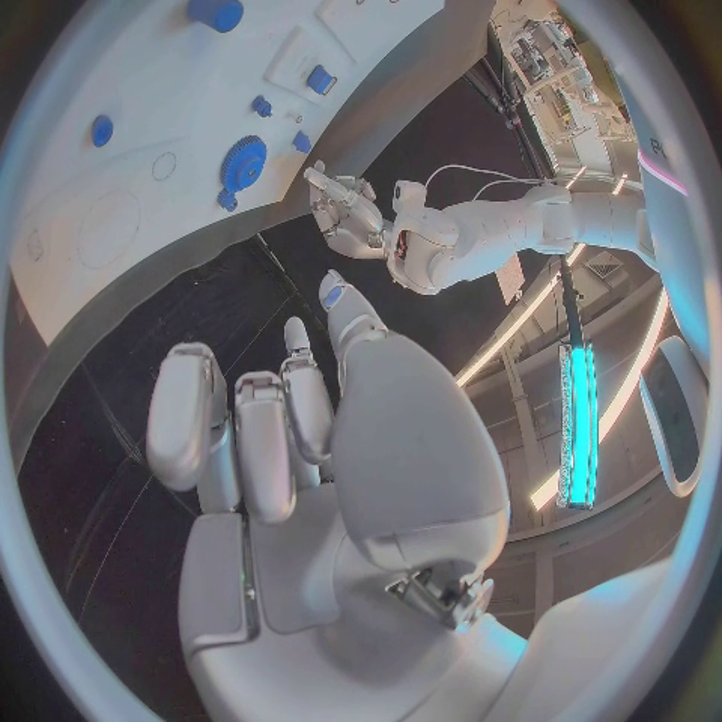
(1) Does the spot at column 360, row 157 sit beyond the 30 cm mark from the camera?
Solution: Yep.
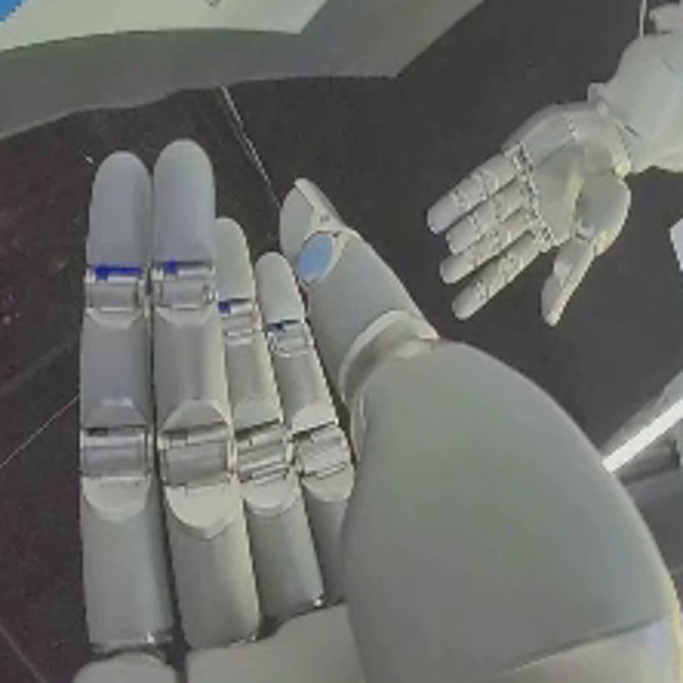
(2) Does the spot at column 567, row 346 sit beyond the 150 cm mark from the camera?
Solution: Nope.
